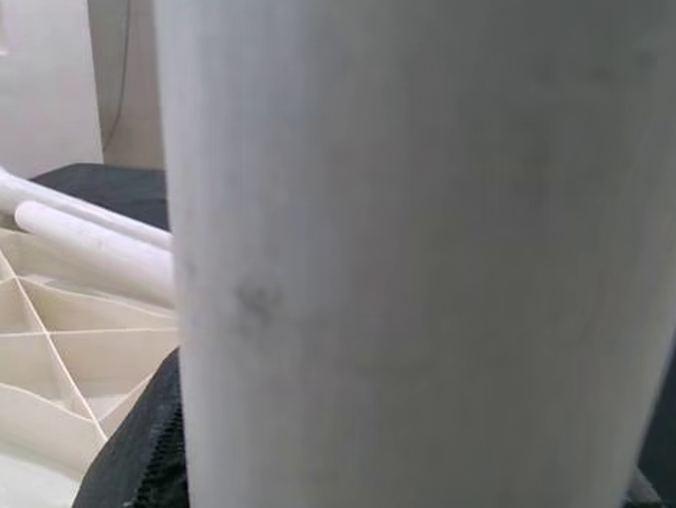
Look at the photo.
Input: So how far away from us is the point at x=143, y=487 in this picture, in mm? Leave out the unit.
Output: 60
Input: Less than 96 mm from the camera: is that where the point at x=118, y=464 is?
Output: yes
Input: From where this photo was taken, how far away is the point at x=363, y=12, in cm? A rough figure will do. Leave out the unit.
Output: 4
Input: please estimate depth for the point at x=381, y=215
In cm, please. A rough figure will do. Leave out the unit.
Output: 5
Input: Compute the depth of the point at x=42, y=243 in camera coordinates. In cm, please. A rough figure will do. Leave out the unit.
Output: 41
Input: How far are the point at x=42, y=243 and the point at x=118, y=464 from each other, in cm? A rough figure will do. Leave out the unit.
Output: 39
